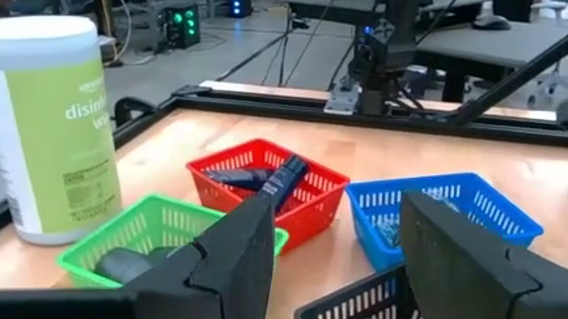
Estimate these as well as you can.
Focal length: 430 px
**Question:** Should the end effector go left or right so it's aligned with the green tray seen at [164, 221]?
(1) right (2) left
**Answer:** 2

**Question:** how far is the green tray in front of gripper along the direction its pointing
(1) 6.0 inches (2) 10.9 inches
**Answer:** 2

**Question:** In the wrist camera's image, what's the vertical gap between the green tray and the gripper's pointing direction?
(1) down 7.1 inches (2) up 7.1 inches
**Answer:** 1

